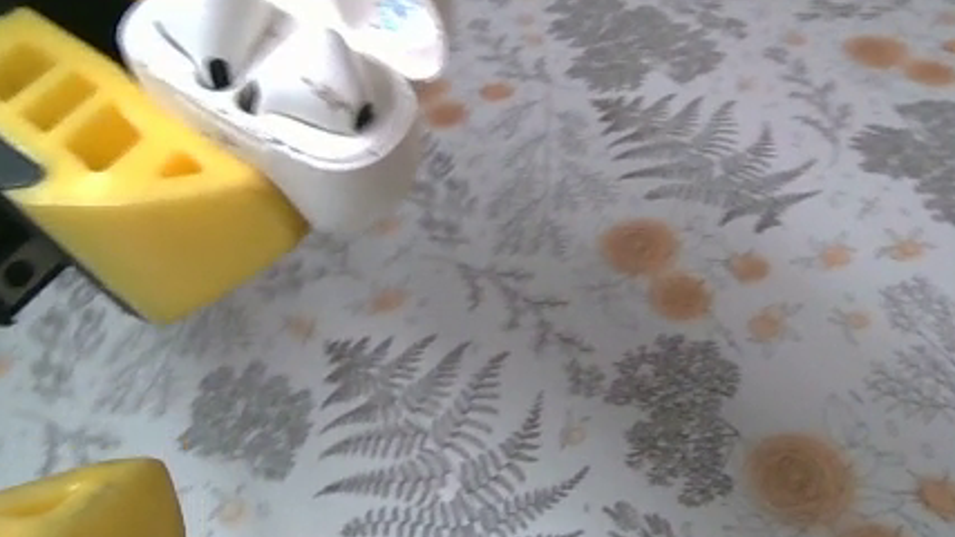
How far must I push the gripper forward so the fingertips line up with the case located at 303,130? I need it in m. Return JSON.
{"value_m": 0.042}
